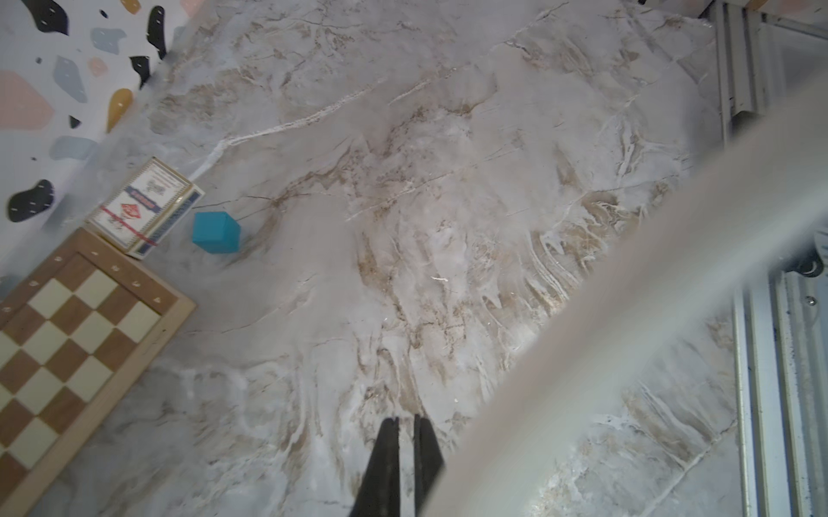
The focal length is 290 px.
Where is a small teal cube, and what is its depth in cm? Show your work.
Location: (217, 232)
Edge pixels: (216, 212), (216, 253)
Span in the image = 253 - 212 = 41 px
Real span: about 3.8 cm
Distance from the camera = focal length * real span / span in the image = 290 * 3.8 / 41 = 26.9 cm
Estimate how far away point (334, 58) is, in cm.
38.3
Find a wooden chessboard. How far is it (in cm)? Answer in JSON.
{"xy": [90, 316], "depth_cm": 24.6}
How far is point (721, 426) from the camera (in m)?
0.275
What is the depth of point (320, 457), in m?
0.250
